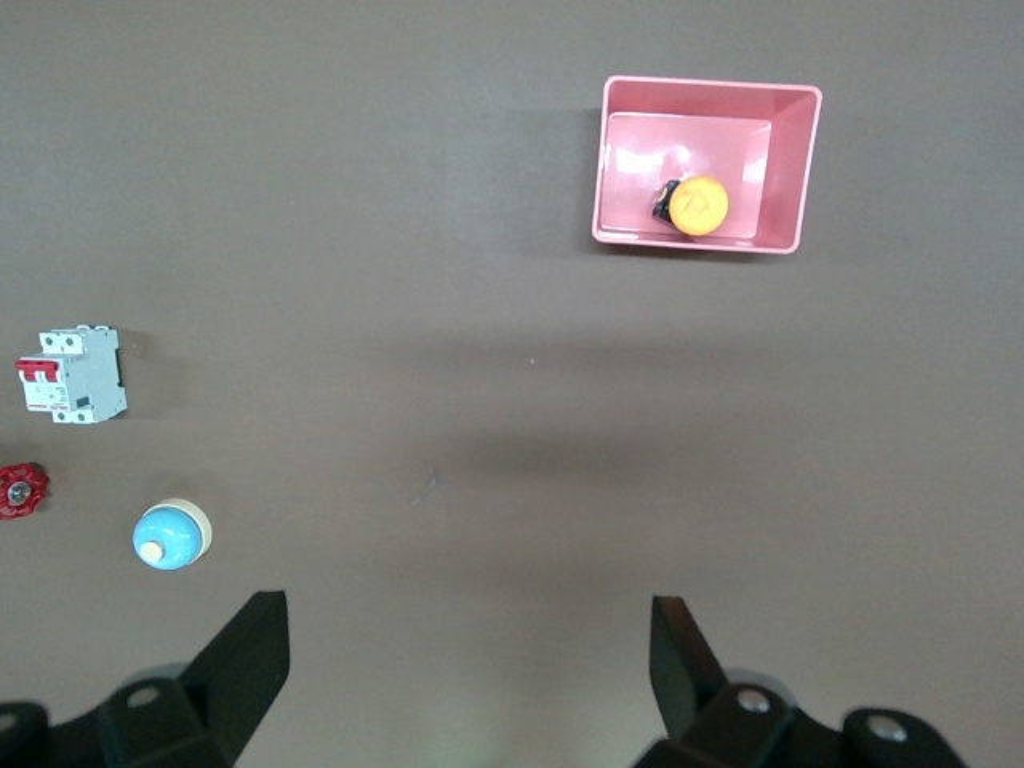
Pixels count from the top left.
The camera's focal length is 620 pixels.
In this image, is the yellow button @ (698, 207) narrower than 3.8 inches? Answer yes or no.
yes
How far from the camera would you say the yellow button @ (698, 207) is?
approximately 16 inches
